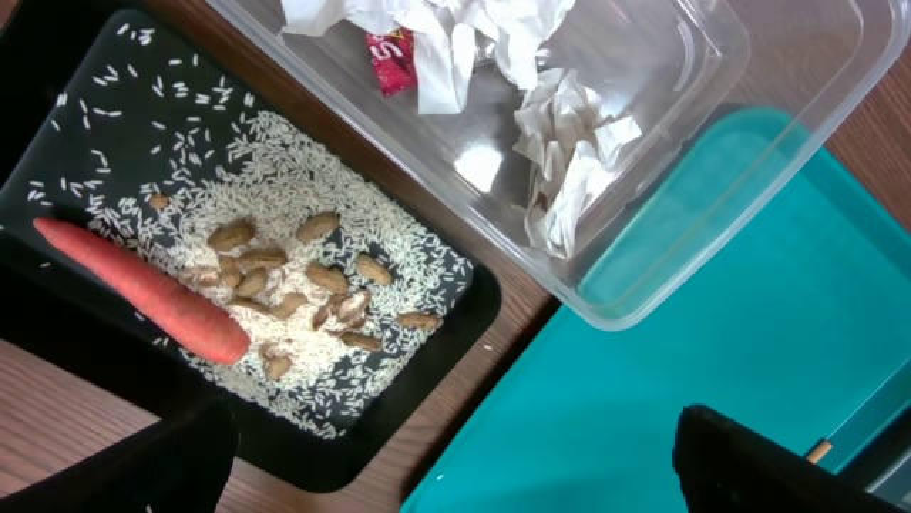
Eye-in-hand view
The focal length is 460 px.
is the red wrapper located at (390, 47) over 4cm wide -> no
